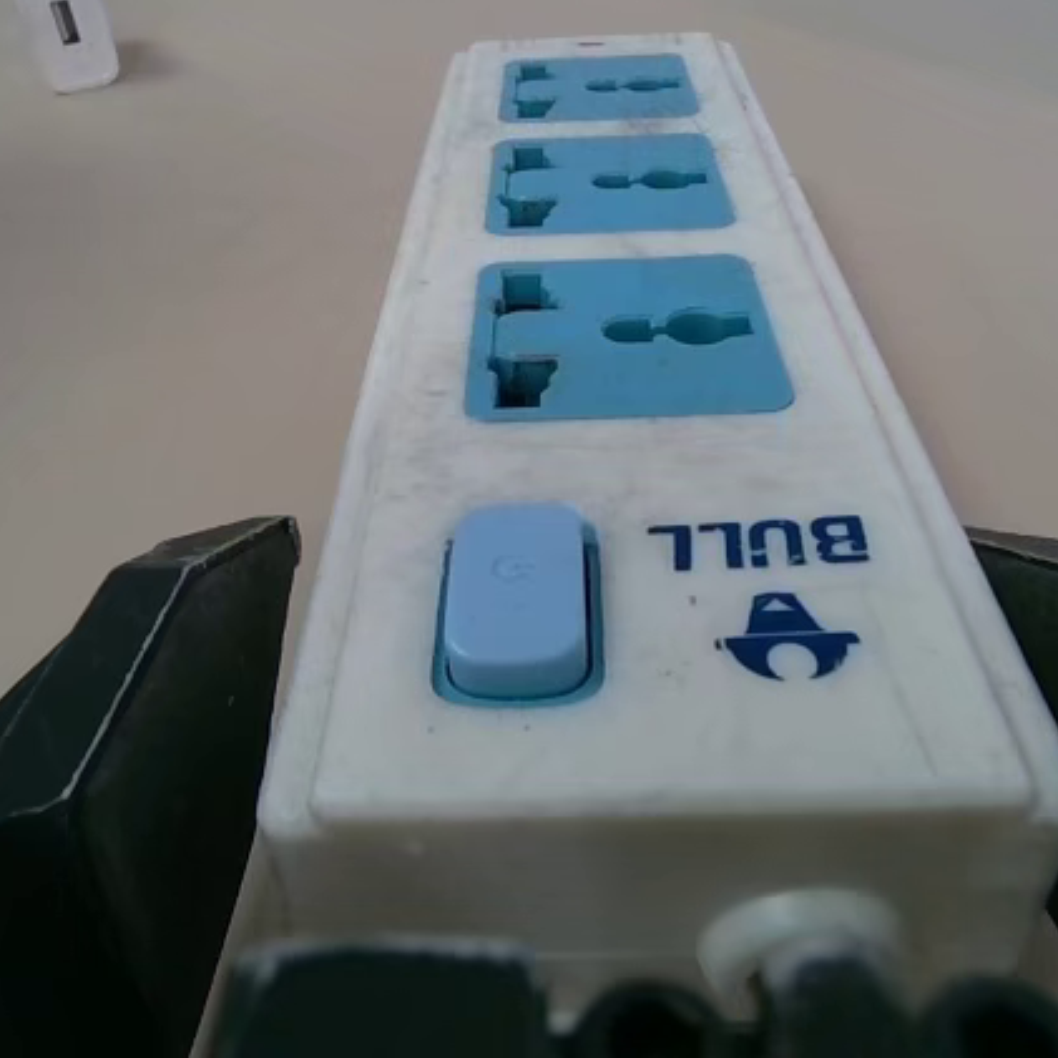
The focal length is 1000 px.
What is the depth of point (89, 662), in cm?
6.7
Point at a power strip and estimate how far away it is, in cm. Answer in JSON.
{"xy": [662, 674], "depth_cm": 7.0}
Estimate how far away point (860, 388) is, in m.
0.096
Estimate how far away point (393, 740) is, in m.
0.067
